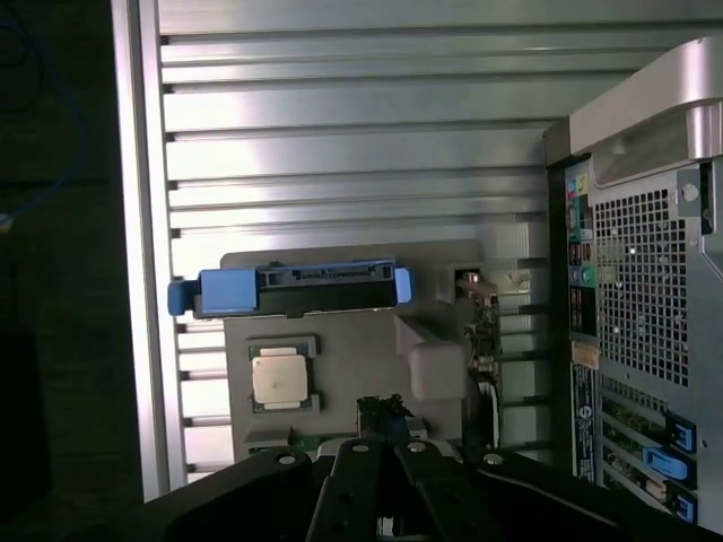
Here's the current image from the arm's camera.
How far are the hard drive at x=298, y=291 and the tray at x=362, y=333 from each other in millimetres? A rough figure will do. Leave out the unit. Answer: 159
Now find how far the point at x=258, y=289 is from the point at x=215, y=243. Measure in millimetres. A rough figure will do. Leave out the unit. Answer: 174
Would you say the hard drive at x=298, y=291 sits under 500 mm away from the camera? Write 1 for yes and 0 for no. Answer: 1
How far back from the lens is the tray at x=362, y=333 in millimetres? A rough figure will do. Leave out the unit. Answer: 370
Say whether the point at x=258, y=289 is located less than 400 mm from the camera that shot this. Write 1 for yes and 0 for no. Answer: 1
how far the point at x=600, y=208 from the point at x=92, y=504
Measure in millimetres. A rough figure will do. Leave out the unit. Answer: 1441
Roughly how much farther back than the point at x=215, y=243 is the point at x=55, y=188 in millimetres? A rough figure will do. Leave out the unit. Answer: 805
